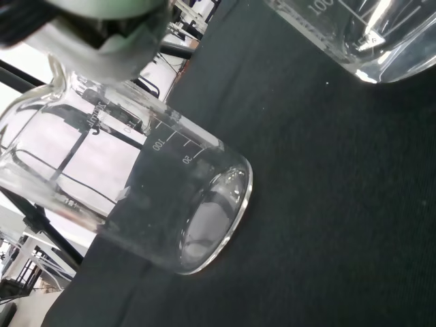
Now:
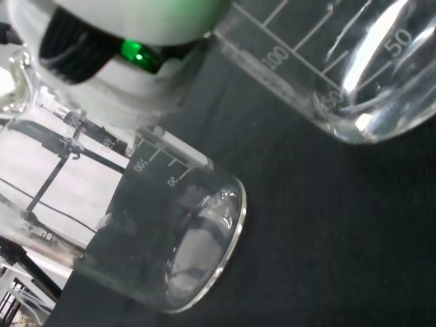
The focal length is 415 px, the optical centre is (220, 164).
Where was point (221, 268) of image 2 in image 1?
[228, 237]
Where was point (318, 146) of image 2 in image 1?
[318, 131]
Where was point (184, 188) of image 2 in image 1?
[198, 166]
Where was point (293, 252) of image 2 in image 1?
[290, 224]
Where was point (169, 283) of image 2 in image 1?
[183, 250]
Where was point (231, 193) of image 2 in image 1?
[240, 172]
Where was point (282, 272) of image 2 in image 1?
[279, 241]
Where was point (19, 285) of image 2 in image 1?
[40, 253]
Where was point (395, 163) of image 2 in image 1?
[379, 150]
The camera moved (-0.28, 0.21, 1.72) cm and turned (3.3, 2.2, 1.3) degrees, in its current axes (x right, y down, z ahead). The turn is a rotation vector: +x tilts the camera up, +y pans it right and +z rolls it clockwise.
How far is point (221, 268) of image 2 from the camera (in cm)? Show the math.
In image 1: (228, 237)
Lens distortion: small
Corrected for the turn = (228, 237) rotated by (-3.3, -2.2, -1.3) degrees = (214, 262)
Parallax in x = 214 − 221 = -7 px, too small to triangulate
Estimated depth ≈ 15.3 cm
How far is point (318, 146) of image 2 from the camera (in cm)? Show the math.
In image 1: (318, 131)
Lens distortion: small
Corrected for the turn = (318, 131) rotated by (-3.3, -2.2, -1.3) degrees = (301, 153)
Parallax in x = 301 − 318 = -17 px
Pixels from centre = 301 − 220 = 81 px
Depth = (focal length × move right − pixels from centre × move ahead) ÷ parallax = (415 × (-0.28) − 81 × 1.72) ÷ (-17) = (-116.2 − 139.32) ÷ (-17) = -255.52 ÷ (-17) = 15.0 cm
